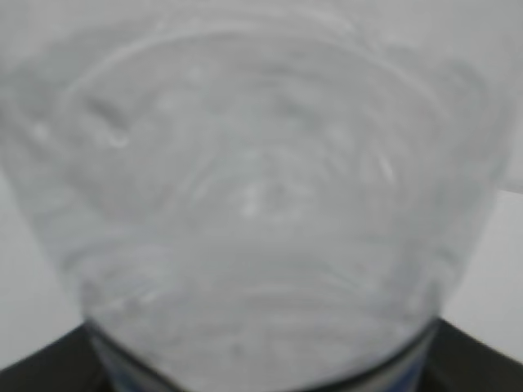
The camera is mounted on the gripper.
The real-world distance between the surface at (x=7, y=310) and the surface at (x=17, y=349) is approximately 0.035 m.
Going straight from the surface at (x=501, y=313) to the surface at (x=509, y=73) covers 0.202 m.
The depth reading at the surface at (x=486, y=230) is 0.338 m.
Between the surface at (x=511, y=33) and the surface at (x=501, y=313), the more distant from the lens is the surface at (x=511, y=33).
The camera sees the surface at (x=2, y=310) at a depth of 0.267 m.
